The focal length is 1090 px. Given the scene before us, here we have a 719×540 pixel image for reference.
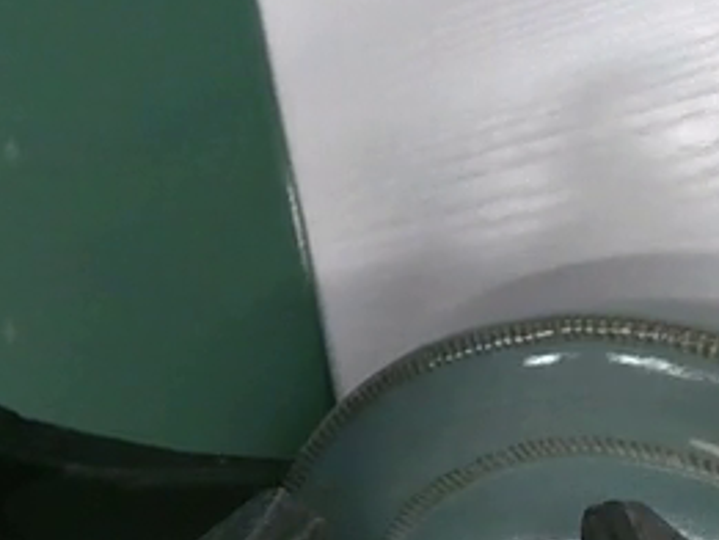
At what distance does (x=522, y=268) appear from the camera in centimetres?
23.4

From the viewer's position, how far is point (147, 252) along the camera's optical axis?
1.020ft

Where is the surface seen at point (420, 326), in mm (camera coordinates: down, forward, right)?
(14, 253, 15)

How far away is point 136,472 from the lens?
0.796ft

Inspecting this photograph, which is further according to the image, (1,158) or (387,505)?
(1,158)

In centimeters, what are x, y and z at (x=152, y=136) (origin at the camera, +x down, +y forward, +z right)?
(-3.5, 30.4, -5.5)

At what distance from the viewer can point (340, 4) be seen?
25.7 cm

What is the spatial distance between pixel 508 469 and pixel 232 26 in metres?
0.128

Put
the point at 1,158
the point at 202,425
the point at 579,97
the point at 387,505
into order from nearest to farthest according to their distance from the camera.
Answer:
the point at 579,97, the point at 387,505, the point at 202,425, the point at 1,158

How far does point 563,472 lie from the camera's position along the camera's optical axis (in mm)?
233

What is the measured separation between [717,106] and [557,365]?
0.062 meters

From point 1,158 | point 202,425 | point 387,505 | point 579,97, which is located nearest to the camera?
point 579,97

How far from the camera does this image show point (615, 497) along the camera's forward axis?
227 millimetres

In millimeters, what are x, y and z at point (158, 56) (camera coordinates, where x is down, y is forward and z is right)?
(-55, 298, -52)

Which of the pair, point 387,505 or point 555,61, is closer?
point 555,61

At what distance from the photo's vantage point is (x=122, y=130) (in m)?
0.311

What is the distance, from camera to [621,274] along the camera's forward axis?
220 mm

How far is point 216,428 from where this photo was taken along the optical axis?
30.1 cm

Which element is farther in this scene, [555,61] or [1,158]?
[1,158]

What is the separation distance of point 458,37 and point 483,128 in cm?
2.0

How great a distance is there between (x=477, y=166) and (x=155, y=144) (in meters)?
0.104

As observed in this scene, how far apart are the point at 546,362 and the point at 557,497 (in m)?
0.032

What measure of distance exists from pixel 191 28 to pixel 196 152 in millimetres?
31
